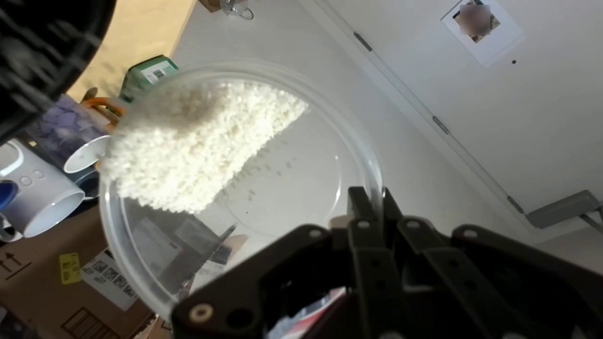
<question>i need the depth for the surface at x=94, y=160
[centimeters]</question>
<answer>Its depth is about 53.8 centimeters.</answer>
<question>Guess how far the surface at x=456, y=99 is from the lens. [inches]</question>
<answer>Looks like 81.9 inches.</answer>
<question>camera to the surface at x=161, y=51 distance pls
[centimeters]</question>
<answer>I'd estimate 64.5 centimeters.</answer>
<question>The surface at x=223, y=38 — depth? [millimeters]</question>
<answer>It's 1664 millimeters away.</answer>
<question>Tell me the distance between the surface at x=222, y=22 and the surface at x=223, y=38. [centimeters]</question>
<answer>About 10.9 centimeters.</answer>
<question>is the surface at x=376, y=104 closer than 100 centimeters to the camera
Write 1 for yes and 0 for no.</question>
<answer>0</answer>
